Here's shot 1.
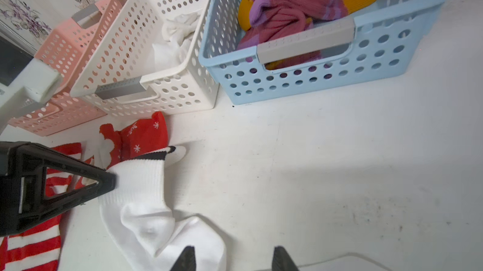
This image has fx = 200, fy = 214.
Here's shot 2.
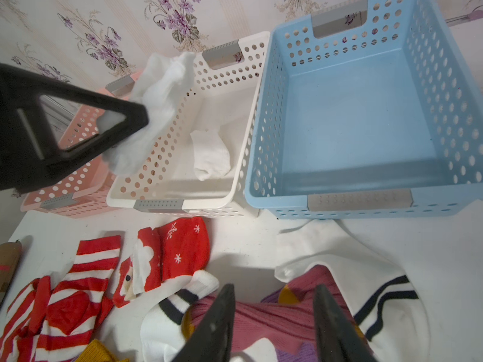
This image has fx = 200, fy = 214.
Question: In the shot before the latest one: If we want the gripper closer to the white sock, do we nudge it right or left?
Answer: Left

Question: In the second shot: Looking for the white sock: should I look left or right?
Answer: Left

